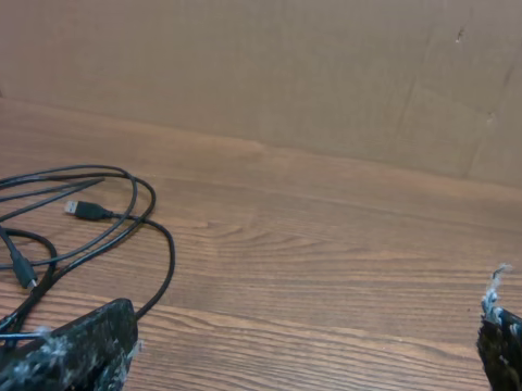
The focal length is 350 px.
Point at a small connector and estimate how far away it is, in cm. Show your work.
Pixel: (86, 211)
Opposite edges: (64, 207), (113, 214)
Size in the image = sqrt((113 - 64)**2 + (214 - 207)**2) = 49 px
Actual size ~ 4.8 cm
Depth = focal length * actual size / size in the image = 350 * 4.8 / 49 = 34.3 cm
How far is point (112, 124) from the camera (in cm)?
57.4
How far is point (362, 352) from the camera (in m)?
0.29
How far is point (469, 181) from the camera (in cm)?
63.1
